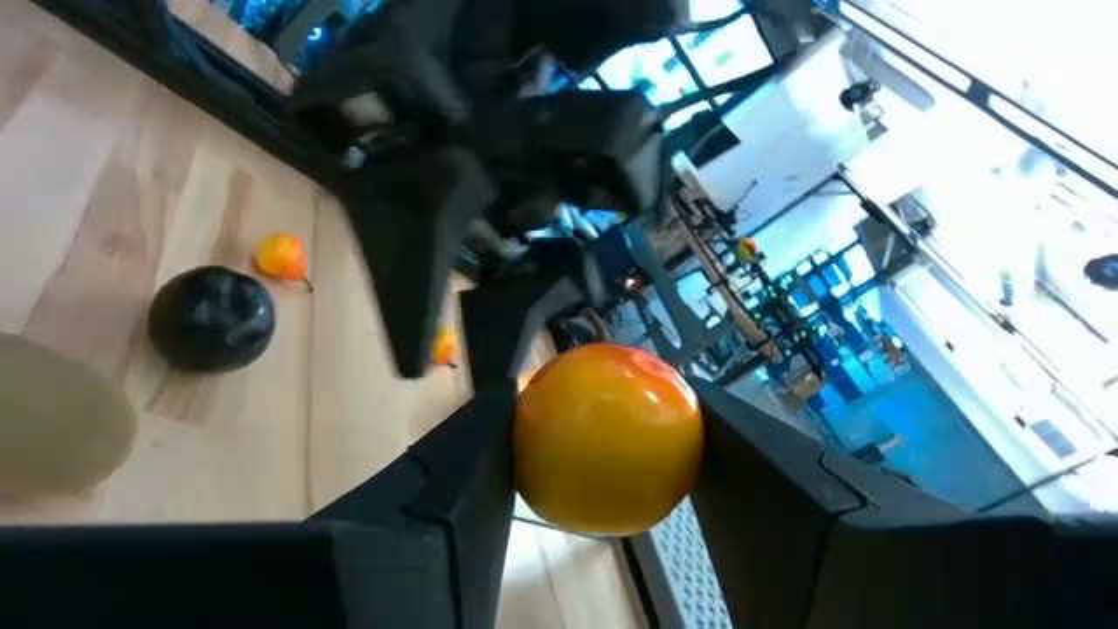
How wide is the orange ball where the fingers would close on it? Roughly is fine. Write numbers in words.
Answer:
three centimetres
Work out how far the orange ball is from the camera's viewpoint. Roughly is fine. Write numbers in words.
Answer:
nine centimetres
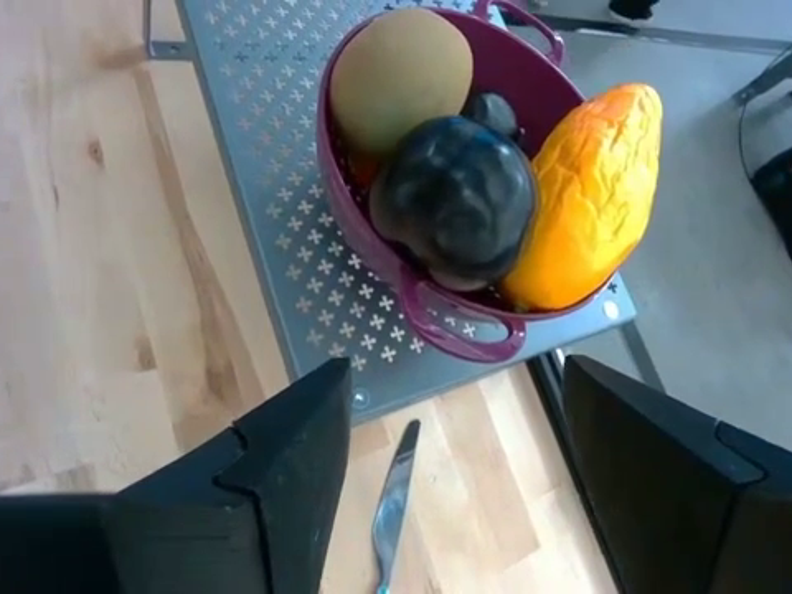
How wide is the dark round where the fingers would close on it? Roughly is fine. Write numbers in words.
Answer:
five centimetres
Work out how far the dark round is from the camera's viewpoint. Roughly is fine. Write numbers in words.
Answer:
sixteen centimetres
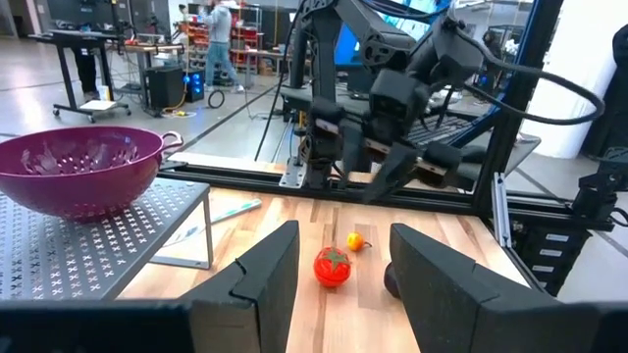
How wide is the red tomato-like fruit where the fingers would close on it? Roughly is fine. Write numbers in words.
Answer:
five centimetres
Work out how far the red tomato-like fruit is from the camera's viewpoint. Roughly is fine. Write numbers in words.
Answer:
forty-four centimetres
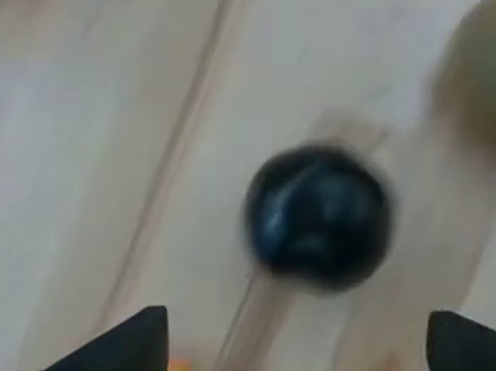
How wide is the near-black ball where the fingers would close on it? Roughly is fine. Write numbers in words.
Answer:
five centimetres
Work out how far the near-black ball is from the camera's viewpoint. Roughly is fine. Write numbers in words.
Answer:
nineteen centimetres
